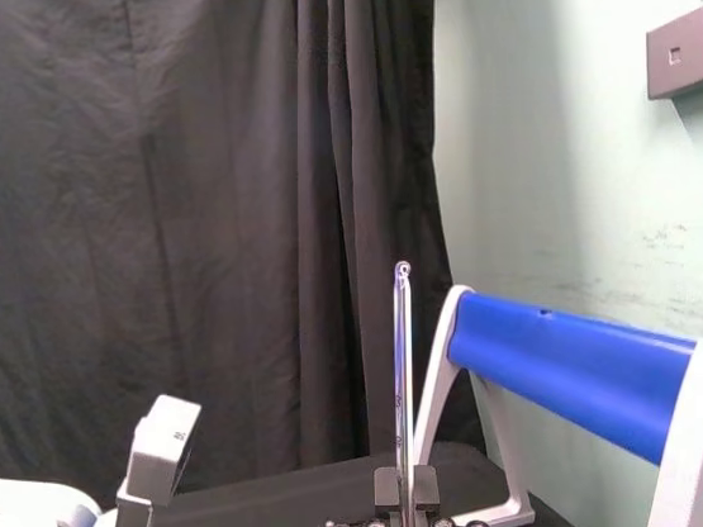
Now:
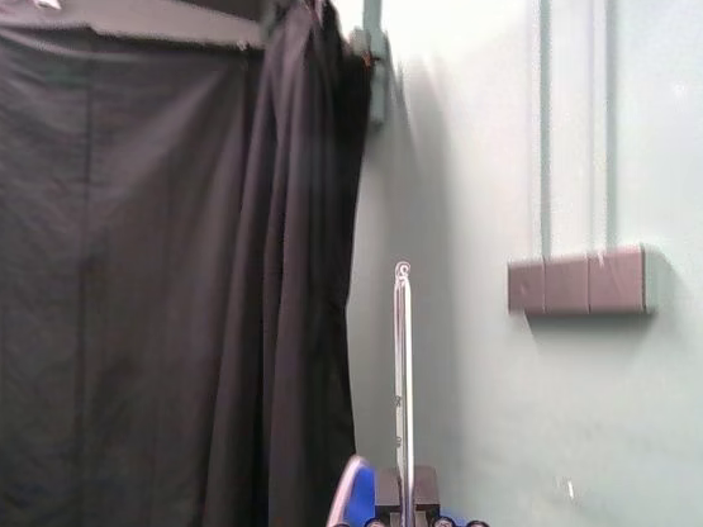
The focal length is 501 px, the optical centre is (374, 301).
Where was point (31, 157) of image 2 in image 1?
[70, 30]
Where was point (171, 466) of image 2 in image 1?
[264, 343]
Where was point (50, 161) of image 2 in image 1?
[89, 31]
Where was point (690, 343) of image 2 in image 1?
out of view
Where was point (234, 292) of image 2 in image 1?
[301, 144]
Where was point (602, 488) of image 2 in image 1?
out of view
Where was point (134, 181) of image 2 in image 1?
[179, 39]
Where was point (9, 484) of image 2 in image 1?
[120, 370]
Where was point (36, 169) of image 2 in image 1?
[77, 42]
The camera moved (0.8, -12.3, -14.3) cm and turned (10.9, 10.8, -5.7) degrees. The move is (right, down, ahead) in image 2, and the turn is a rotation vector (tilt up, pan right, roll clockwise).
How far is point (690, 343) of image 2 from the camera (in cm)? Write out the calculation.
In image 1: out of view, so can't triangulate
Depth ≈ 64.5 cm
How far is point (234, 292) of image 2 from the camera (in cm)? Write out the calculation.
In image 1: (301, 144)
Lens distortion: small
Without the rotation = (301, 144) rotated by (-10.9, -10.8, 5.7) degrees = (217, 229)
Disparity in y = 229 − 292 = -63 px
Pixels from centre = 229 − 301 = -72 px
Depth = (focal length × move down − pixels from centre × move ahead) / disparity = (501 × (-12.3) − (-72) × (-14.3)) / (-63) = (-6162.3 − 1029.6) / (-63) = -7191.9 / (-63) = 114.2 cm
